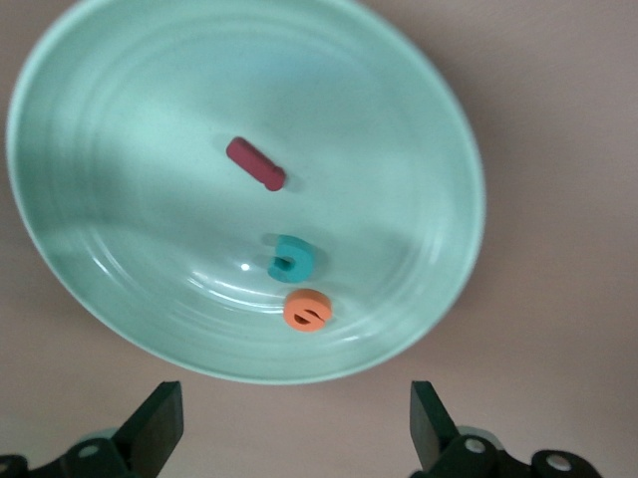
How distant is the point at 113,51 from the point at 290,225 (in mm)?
99

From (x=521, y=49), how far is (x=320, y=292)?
0.142m

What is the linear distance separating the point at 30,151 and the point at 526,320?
10.13 inches

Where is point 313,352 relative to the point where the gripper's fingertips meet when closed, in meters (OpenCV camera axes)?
(0.005, 0.000, 0.056)

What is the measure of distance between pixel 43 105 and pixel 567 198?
0.734 feet

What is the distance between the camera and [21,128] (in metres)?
0.144

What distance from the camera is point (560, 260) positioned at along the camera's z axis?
19.8 centimetres

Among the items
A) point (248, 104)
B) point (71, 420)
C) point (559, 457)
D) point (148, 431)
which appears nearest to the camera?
point (559, 457)

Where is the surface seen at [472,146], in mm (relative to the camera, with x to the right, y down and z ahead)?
(54, -35, 139)

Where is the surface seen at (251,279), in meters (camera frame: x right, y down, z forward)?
(-0.038, 0.019, 0.208)

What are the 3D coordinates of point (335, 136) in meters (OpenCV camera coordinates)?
(0.006, -0.045, 0.162)

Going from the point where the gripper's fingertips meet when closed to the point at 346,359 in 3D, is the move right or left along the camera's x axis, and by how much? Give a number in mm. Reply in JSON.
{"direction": "right", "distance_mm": 24}

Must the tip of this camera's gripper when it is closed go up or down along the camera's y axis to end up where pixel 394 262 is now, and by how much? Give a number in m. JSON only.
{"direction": "up", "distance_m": 0.053}

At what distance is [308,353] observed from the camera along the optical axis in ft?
0.723

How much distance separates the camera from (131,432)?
115 mm

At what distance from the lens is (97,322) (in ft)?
0.786

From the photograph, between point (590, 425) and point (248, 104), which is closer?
point (248, 104)

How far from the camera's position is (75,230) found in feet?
0.588

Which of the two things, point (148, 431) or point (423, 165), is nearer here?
point (148, 431)

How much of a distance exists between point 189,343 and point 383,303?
11.1 cm

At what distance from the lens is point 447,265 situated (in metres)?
0.177

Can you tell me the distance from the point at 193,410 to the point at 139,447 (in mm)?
189

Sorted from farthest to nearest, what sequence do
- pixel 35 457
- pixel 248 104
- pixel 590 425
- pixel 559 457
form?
pixel 35 457, pixel 590 425, pixel 248 104, pixel 559 457

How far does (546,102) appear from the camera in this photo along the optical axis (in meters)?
0.156

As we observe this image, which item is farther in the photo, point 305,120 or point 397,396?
point 397,396

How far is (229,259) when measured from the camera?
0.201 meters

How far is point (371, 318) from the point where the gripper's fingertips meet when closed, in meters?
0.061
